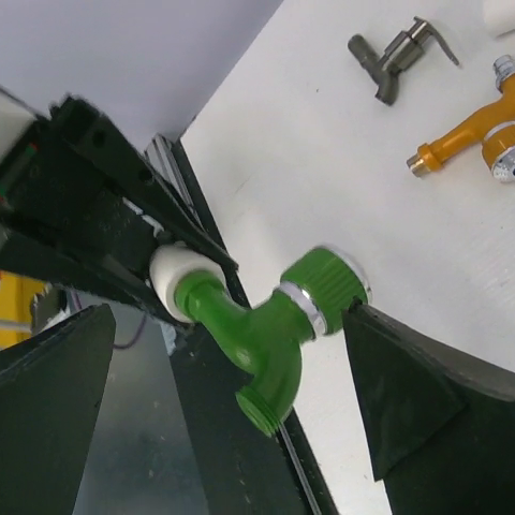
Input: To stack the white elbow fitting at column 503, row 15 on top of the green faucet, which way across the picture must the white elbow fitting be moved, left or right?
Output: Left
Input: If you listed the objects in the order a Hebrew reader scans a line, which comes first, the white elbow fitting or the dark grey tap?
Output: The white elbow fitting
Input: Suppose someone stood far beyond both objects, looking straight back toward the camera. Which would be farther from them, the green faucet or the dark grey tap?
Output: The green faucet
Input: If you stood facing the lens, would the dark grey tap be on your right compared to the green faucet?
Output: No
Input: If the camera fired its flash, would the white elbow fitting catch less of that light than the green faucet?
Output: Yes
